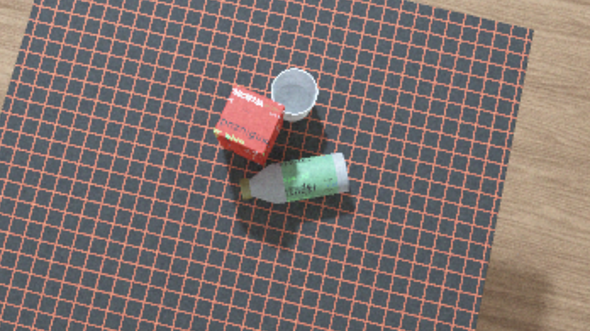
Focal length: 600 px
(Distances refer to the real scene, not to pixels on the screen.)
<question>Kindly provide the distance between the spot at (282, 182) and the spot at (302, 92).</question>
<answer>6.0 inches.</answer>
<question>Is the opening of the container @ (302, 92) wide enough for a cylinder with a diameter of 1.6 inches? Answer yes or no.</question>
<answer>Yes.</answer>
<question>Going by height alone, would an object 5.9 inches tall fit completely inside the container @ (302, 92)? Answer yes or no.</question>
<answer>No.</answer>
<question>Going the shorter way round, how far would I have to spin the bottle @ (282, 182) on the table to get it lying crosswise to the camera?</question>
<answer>10°.</answer>
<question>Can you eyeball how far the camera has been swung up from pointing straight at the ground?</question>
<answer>6°.</answer>
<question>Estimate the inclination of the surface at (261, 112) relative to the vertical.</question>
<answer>90°.</answer>
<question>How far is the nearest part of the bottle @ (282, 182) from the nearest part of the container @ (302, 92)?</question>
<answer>2.3 inches.</answer>
